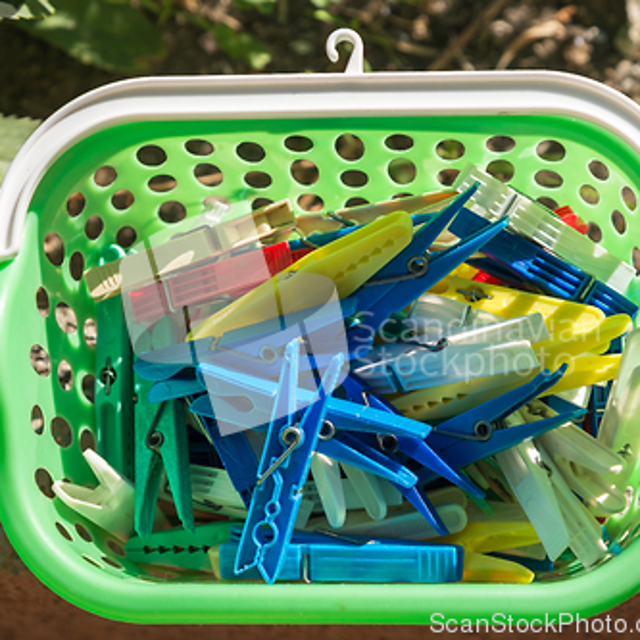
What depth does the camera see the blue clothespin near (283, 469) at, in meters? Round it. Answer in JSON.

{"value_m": 0.33}

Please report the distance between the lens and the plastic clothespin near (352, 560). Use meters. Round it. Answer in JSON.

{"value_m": 0.33}

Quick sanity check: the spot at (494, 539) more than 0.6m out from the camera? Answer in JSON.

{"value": false}

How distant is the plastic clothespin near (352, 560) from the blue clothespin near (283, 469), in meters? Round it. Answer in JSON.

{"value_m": 0.04}

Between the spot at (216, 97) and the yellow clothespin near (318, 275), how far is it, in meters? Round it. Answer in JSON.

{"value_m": 0.06}

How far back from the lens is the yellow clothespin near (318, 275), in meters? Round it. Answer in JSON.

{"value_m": 0.35}

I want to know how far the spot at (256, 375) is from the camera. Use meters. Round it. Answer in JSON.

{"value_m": 0.35}

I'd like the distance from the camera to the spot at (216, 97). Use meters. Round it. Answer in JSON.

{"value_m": 0.34}

